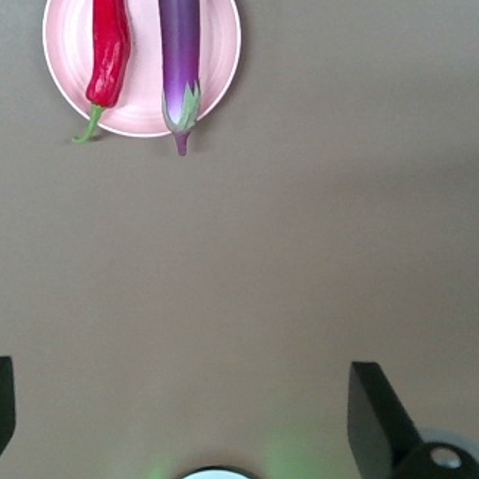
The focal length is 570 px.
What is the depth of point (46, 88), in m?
0.61
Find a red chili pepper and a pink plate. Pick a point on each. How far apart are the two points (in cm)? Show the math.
Red chili pepper: pixel (110, 18), depth ~ 54.9 cm
Pink plate: pixel (135, 115), depth ~ 60.1 cm
Offset across the image ~ 9.0 cm
Depth offset = 60.1 - 54.9 = 5.2 cm
Straight-line distance = sqrt(offset across the image**2 + depth offset**2) = sqrt(9.0**2 + 5.2**2) = 10.4 cm
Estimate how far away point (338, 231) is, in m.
0.64
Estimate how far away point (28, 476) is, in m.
0.73
